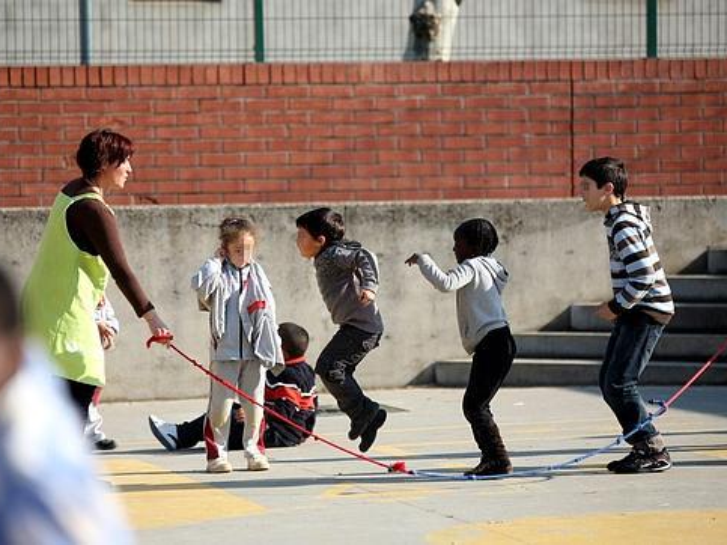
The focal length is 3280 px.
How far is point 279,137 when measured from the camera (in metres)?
29.3

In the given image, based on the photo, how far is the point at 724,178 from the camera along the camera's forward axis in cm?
3089

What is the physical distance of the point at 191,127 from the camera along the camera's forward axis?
94.9 ft

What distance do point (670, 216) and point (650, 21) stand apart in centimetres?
311

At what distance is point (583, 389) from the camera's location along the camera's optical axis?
27.2 m

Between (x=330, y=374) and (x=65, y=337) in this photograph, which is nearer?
(x=65, y=337)

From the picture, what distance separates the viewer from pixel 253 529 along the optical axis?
15.0 m

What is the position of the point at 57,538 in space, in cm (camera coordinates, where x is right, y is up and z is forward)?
(-46, -40, 489)

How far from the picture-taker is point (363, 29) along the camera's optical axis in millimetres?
37875

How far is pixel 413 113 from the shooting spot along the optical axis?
97.5ft

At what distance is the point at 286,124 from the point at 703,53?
7.60 metres

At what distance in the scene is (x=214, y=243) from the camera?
2738cm

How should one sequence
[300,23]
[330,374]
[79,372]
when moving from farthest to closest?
[300,23]
[330,374]
[79,372]

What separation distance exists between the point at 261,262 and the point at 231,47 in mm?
10341

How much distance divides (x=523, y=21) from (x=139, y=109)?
9380 mm

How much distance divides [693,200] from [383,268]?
126 inches

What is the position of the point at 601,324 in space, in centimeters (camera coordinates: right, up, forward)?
(207, -45, 2864)

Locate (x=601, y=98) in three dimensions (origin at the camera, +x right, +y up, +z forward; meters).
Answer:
(2.20, 1.61, 30.39)

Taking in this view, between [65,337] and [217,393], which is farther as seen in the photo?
[217,393]

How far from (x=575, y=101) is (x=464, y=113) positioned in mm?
1096

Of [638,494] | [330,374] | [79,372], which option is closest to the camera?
[79,372]

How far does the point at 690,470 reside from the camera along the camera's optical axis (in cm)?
1834
